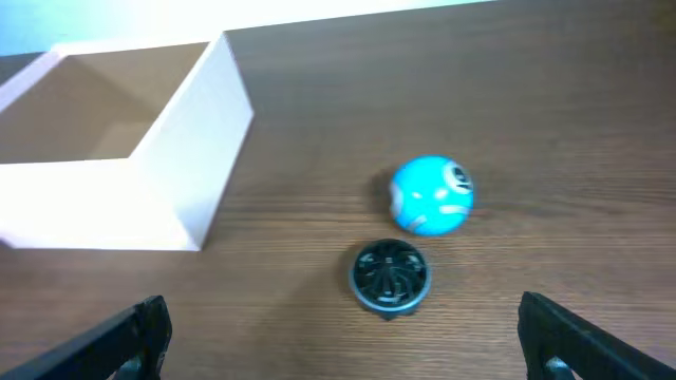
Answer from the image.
Q: By how much, and which way, is the blue ball off to the side of the gripper?
A) left 0.06 m B) right 0.06 m
A: B
Q: At what distance from the camera does the blue ball appear?
A) 0.14 m B) 0.23 m C) 0.08 m
A: B
